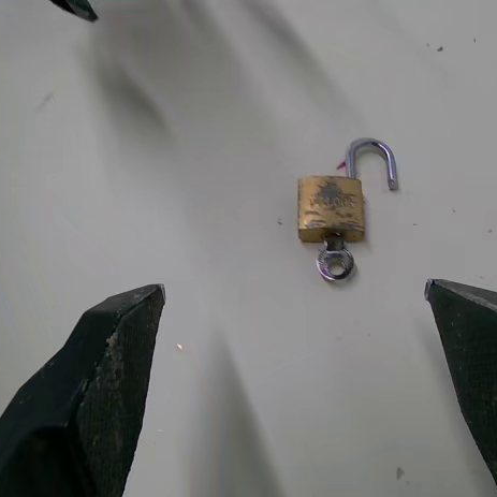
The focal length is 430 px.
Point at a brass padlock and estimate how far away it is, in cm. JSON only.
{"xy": [331, 199], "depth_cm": 14.9}
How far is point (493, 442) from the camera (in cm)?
7.4
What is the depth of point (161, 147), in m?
0.182
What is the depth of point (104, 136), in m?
0.188
